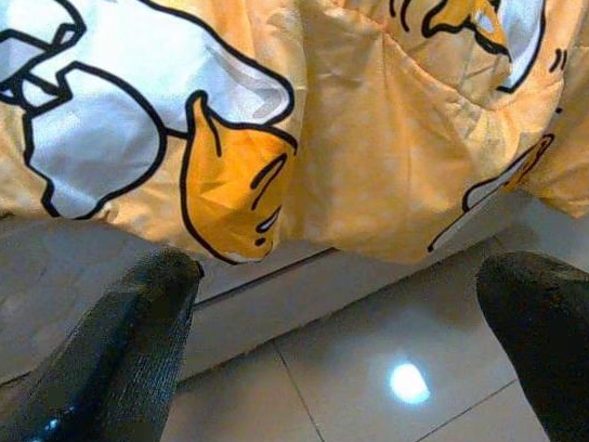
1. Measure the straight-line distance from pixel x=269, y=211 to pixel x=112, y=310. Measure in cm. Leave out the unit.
27.9
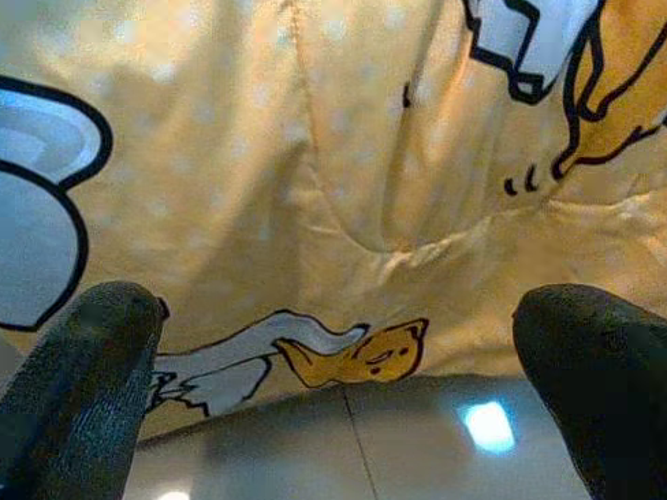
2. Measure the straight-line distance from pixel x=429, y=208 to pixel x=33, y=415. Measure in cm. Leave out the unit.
29.3
